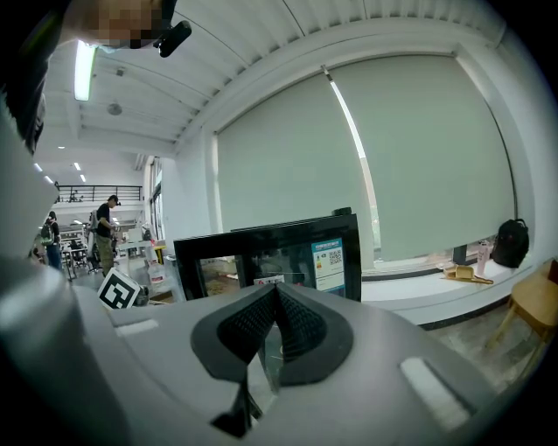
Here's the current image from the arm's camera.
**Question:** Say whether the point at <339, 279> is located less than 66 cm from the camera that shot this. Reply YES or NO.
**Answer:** YES

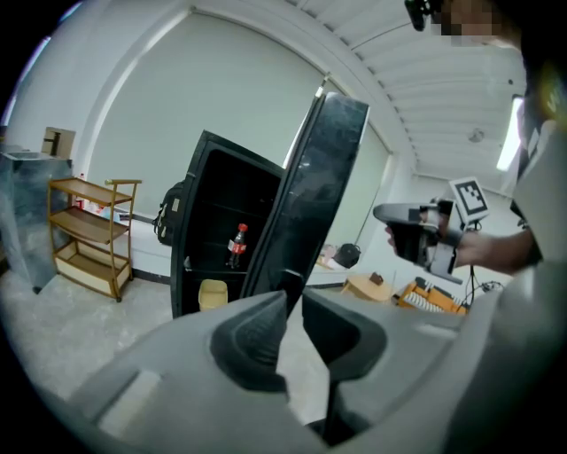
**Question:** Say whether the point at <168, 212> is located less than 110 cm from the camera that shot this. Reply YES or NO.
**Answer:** YES

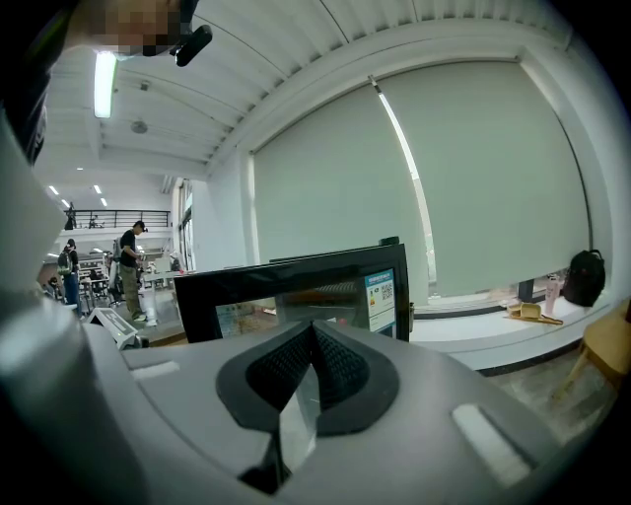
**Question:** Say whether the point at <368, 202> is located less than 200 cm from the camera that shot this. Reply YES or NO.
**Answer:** YES

